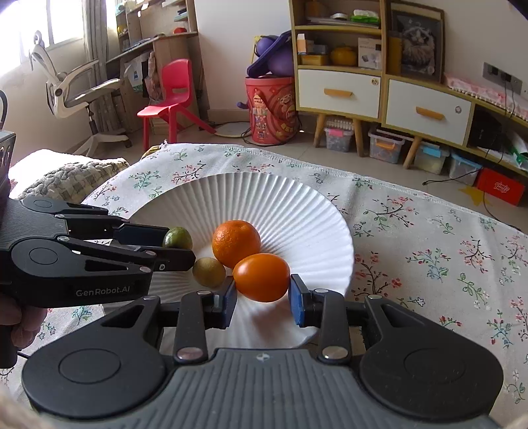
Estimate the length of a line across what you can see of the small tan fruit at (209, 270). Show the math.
Actual size ≈ 2.4 cm
Edges: (202, 285), (215, 259)
Apparent size = √((215 - 202)² + (285 - 259)²) = 29 px
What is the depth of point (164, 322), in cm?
8.4
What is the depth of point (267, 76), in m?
1.064
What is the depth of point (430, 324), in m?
0.060
